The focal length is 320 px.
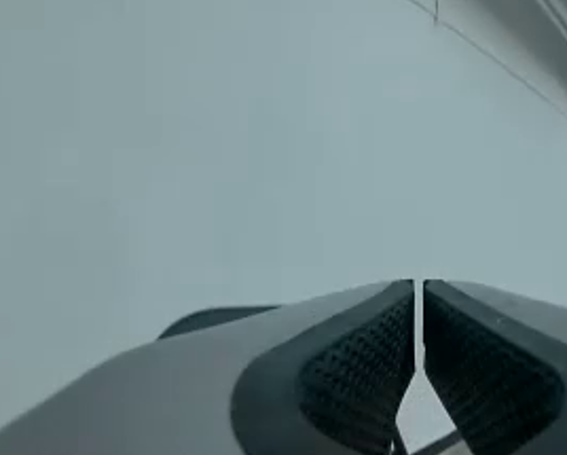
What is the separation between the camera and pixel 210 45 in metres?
0.922

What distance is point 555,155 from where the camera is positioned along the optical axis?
193.8cm

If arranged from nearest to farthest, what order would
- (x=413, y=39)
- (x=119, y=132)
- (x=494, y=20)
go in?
(x=119, y=132)
(x=413, y=39)
(x=494, y=20)

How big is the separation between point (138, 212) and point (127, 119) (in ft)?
0.784

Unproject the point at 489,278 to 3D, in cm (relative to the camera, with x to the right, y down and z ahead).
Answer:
(102.6, 32.6, 146.7)

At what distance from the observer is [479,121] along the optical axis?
58.29 inches

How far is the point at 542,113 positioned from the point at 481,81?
0.980 metres

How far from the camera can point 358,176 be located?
114.2cm

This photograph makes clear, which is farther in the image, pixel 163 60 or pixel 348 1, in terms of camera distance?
pixel 348 1

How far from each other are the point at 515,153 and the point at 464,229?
81.0 centimetres

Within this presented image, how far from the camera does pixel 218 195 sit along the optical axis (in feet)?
3.137

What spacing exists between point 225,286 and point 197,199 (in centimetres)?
24.7

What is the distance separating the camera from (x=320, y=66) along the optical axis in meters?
1.076

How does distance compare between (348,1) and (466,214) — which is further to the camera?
(466,214)

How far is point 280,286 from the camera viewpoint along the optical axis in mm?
1030

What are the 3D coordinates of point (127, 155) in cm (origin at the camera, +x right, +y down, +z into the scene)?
(-41.2, -16.5, 85.7)

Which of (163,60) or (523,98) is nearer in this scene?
(163,60)

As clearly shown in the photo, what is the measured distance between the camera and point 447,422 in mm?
1243

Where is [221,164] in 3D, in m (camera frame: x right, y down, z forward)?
(-0.183, -0.175, 0.955)

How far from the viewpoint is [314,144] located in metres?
1.071

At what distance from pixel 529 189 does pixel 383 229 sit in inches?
53.23

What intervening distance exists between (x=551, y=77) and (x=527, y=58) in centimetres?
52.2

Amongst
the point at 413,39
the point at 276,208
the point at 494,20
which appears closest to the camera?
the point at 276,208
